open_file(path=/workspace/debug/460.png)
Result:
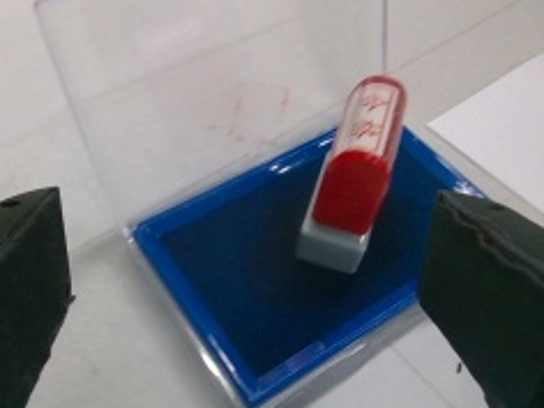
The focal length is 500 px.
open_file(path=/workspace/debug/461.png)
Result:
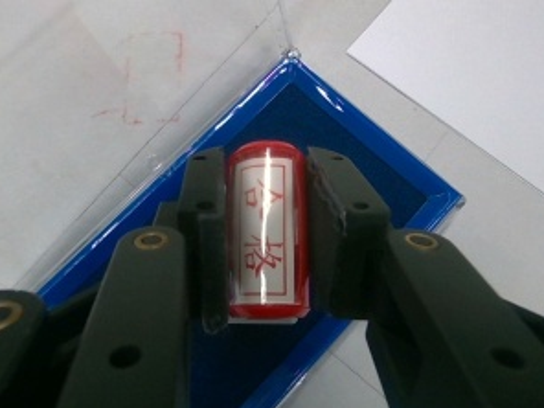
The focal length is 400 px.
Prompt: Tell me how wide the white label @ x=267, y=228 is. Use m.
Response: Approximately 0.015 m.

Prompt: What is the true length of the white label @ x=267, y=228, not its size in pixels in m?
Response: close to 0.038 m

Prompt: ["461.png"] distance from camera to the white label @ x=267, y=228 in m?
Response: I'd say 0.103 m.

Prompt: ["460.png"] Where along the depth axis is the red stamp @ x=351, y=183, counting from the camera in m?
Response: Close to 0.151 m.

